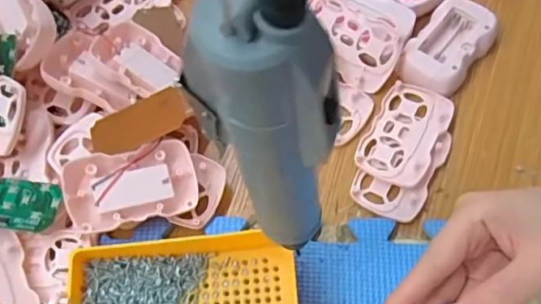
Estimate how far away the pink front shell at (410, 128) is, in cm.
40.7
